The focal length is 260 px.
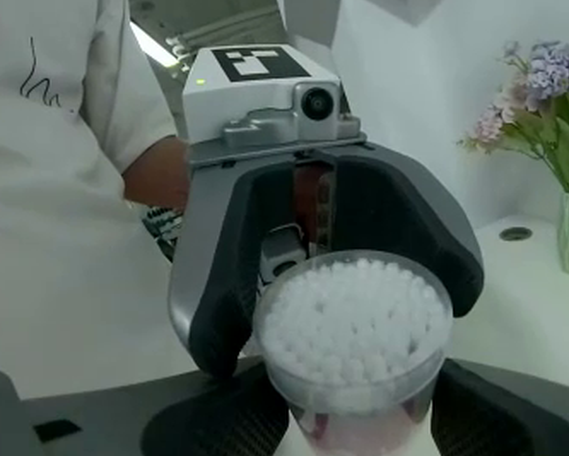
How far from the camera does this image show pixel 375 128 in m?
0.778

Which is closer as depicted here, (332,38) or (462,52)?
(462,52)

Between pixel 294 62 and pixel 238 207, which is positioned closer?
pixel 238 207

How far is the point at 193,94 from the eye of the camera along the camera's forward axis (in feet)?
0.408

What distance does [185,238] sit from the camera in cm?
8.7

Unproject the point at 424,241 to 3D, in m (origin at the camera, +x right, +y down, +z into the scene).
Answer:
(0.051, 0.005, 0.086)

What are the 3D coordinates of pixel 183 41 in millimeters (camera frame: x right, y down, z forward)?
(-1321, -2195, 2817)

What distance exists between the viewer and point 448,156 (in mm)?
679

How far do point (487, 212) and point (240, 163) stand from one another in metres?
0.723

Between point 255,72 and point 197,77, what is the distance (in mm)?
32

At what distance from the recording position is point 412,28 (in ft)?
2.001

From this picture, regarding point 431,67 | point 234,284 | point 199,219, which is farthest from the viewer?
point 431,67

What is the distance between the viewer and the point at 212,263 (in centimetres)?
7.5

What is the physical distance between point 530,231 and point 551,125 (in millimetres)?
287

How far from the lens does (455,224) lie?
0.082m

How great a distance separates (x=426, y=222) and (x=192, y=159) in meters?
0.112

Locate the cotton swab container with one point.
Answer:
(354, 335)

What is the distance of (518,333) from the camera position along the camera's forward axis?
0.676 feet
